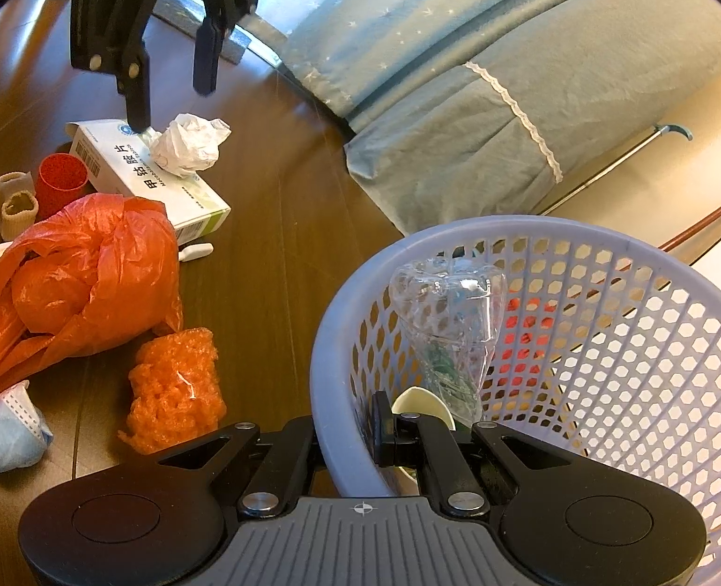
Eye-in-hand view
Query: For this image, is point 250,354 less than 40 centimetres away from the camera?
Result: yes
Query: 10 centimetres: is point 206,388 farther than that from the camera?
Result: yes
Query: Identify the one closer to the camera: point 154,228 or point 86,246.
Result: point 86,246
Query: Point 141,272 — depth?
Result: 12.9 centimetres
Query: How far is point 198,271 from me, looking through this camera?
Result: 24.8 centimetres
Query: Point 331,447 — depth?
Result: 7.9 centimetres
